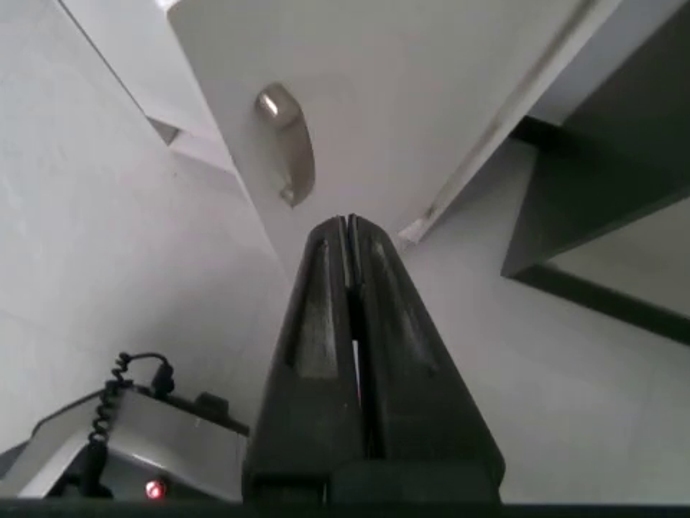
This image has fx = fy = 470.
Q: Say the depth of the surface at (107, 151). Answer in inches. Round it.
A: 44 inches
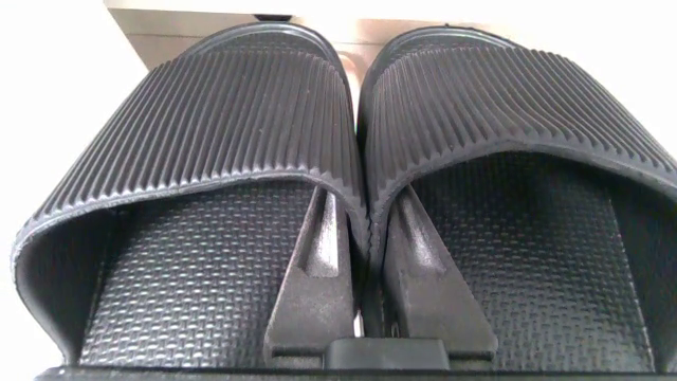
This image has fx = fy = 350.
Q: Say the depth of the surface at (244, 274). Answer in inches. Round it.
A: 4 inches
